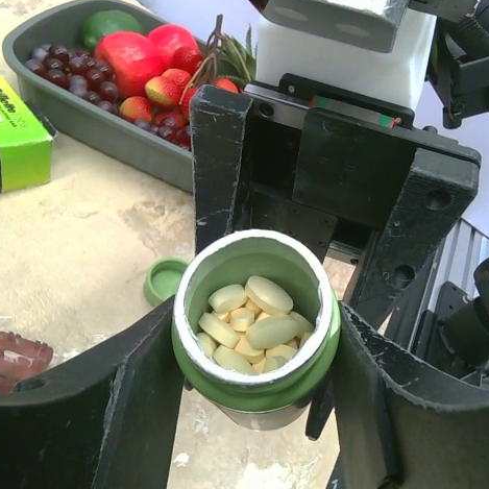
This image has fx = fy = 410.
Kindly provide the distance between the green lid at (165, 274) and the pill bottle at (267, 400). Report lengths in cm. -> 29.1 cm
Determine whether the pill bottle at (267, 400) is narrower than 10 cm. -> yes
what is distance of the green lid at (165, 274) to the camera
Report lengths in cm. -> 37.4 cm
